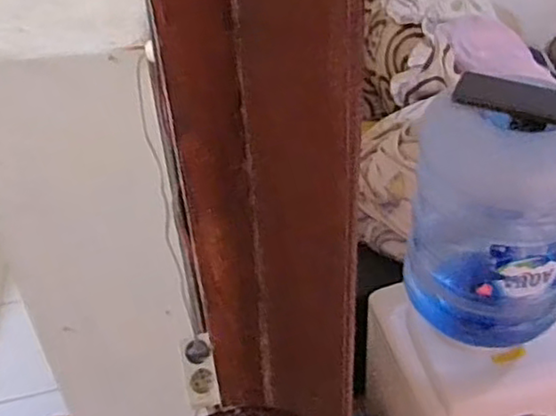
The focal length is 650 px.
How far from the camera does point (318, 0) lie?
1.149 ft

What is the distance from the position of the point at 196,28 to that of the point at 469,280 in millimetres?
676

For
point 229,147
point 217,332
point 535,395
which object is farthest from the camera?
point 535,395

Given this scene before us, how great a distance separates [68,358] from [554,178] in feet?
3.268

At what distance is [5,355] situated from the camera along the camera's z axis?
210.5cm

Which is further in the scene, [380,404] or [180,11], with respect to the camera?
[380,404]

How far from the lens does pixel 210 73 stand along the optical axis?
0.374 meters

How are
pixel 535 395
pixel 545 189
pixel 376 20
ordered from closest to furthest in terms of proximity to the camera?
pixel 545 189 < pixel 535 395 < pixel 376 20

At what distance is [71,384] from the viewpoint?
136.5cm

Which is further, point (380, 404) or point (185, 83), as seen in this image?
point (380, 404)

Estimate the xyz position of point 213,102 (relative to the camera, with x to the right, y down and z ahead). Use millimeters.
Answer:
(-37, -62, 386)

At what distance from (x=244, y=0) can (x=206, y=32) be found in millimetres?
27

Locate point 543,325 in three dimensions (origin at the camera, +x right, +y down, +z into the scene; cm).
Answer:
(43.8, 19.4, 102.6)

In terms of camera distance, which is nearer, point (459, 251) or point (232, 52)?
point (232, 52)

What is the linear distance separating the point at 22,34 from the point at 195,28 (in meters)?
0.805

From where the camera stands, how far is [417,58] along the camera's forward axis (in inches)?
60.15

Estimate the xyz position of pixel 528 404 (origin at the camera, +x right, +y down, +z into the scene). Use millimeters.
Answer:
(431, 339, 1076)

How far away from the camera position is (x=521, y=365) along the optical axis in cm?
106.4

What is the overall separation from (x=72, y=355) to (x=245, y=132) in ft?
3.557

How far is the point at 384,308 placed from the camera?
1184 millimetres

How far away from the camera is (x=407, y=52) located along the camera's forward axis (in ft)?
5.103

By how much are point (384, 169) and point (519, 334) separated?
432 millimetres

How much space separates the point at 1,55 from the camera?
1.002 m
